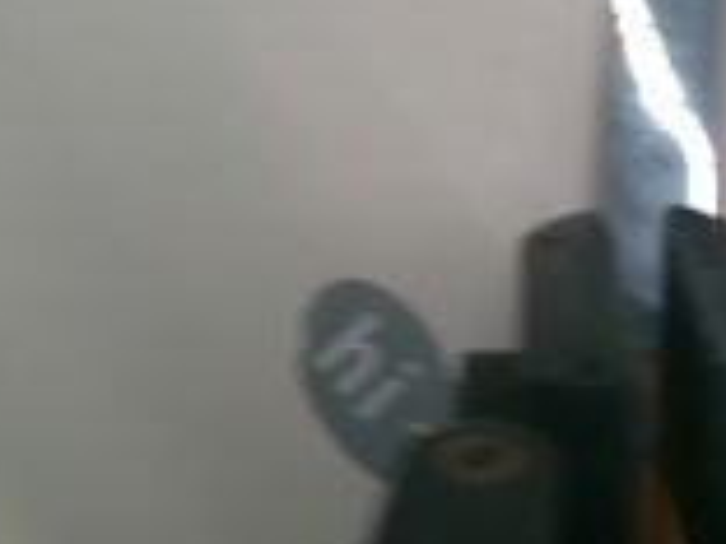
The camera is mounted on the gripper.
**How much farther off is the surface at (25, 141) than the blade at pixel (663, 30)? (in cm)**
2.3 cm

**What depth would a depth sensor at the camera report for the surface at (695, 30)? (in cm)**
13.4 cm

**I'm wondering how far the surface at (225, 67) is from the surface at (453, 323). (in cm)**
5.1 cm

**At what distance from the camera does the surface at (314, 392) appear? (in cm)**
14.0 cm

